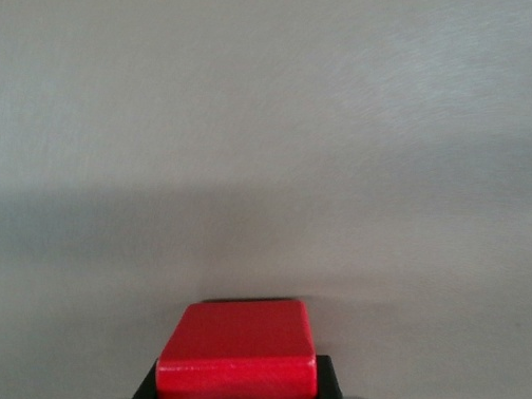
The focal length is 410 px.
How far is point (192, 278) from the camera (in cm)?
16.6
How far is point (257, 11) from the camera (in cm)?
14.9
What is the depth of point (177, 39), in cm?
15.0
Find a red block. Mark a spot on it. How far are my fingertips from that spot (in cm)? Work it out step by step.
Where the fingertips would meet: at (244, 376), depth: about 16.4 cm
Red block: at (238, 360), depth: about 11.9 cm
Forward = object depth - fingertip depth = 11.9 - 16.4 = -4.5 cm
Right of the fingertips: about 0.1 cm
Down from the fingertips: about -2.2 cm
Distance = sqrt(forward^2 + right^2 + down^2) = sqrt((-4.5)^2 + 0.1^2 + (-2.2)^2) = 5.0 cm
